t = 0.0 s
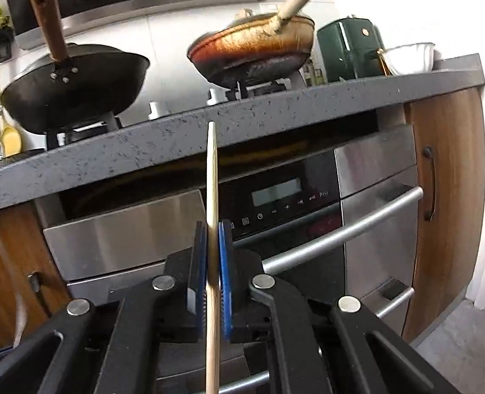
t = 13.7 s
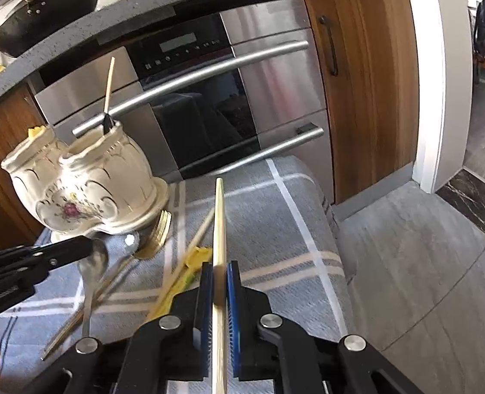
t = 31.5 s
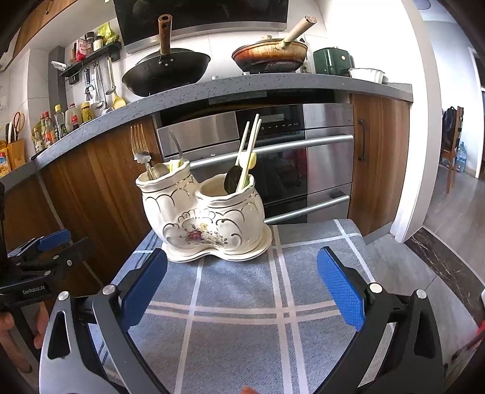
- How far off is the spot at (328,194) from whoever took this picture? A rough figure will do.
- about 592 millimeters
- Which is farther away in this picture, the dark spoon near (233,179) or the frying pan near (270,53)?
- the frying pan
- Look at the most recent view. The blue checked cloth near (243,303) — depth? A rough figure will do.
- about 210 millimeters
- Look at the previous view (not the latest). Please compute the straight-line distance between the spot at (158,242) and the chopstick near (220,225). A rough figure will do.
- about 152 millimeters
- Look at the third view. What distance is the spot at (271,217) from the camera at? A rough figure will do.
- about 541 millimeters
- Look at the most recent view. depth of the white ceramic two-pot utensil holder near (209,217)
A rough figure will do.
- about 230 millimeters
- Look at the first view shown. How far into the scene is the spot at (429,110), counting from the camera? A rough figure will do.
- about 426 millimeters
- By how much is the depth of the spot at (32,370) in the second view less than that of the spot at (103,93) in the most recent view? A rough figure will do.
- 516 millimeters
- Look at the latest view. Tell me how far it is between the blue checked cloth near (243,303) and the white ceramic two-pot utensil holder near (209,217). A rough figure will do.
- about 118 millimeters
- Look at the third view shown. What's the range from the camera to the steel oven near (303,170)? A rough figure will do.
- about 533 millimeters
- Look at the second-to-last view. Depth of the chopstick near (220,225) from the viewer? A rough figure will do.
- about 141 millimeters
